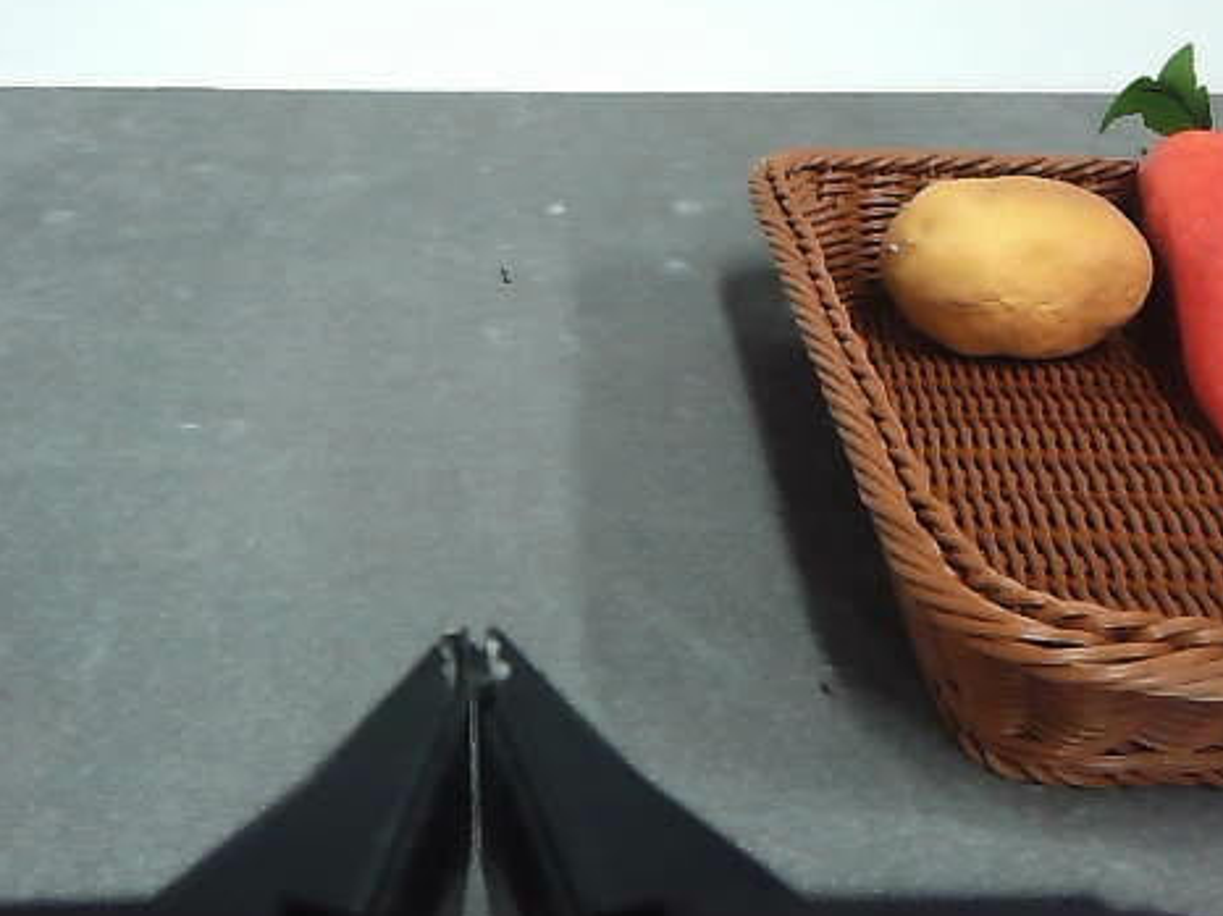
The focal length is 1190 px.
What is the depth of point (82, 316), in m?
0.462
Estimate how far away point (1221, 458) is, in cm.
36.9
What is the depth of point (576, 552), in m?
0.343
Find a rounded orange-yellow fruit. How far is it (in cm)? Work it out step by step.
Pixel: (1011, 269)
Endpoints: (880, 267), (1153, 267)
Apparent size = 1153 - 880 = 273 px
Actual size: about 8.7 cm
Distance = focal length * actual size / apparent size = 1190 * 8.7 / 273 = 37.9 cm
